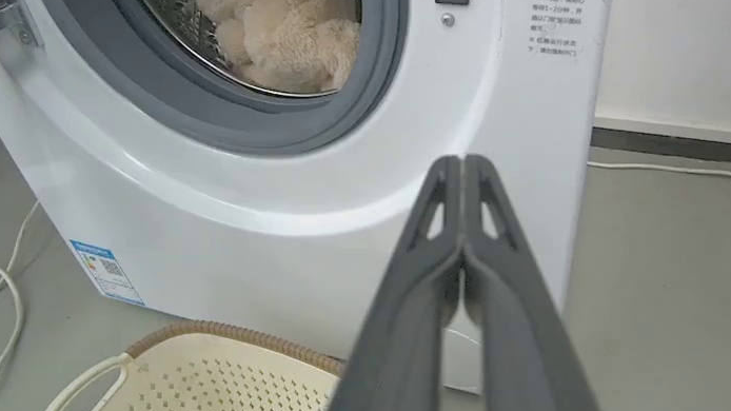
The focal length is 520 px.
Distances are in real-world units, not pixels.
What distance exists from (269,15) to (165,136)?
0.507 feet

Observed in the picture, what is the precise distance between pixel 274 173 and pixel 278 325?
224 millimetres

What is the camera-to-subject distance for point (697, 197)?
2.560ft

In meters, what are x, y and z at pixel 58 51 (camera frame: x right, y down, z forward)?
(-0.286, -0.146, 0.513)

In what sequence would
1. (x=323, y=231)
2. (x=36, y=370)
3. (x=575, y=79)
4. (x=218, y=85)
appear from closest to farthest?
(x=575, y=79) → (x=323, y=231) → (x=218, y=85) → (x=36, y=370)

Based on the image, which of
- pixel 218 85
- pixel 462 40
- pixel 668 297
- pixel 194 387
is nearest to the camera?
pixel 462 40

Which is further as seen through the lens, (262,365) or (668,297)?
(668,297)

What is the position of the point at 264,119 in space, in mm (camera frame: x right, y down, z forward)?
(-95, -82, 504)

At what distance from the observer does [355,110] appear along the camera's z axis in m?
0.410

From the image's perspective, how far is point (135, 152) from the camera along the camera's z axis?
566 millimetres

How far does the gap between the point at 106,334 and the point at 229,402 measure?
0.253m

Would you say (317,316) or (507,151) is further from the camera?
(317,316)

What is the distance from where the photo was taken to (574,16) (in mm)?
274

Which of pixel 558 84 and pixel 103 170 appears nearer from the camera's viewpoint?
pixel 558 84

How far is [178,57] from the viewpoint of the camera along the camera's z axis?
1.811ft

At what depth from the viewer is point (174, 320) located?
77.2 centimetres

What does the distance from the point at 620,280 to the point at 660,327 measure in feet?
0.273

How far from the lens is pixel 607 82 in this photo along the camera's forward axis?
2.703ft

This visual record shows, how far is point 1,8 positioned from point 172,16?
0.141 meters

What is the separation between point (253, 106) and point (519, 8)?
0.338 metres

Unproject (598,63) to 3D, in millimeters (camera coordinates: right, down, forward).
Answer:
(140, -85, 288)

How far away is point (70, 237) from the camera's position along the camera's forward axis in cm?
70.6

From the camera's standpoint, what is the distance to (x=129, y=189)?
1.901ft
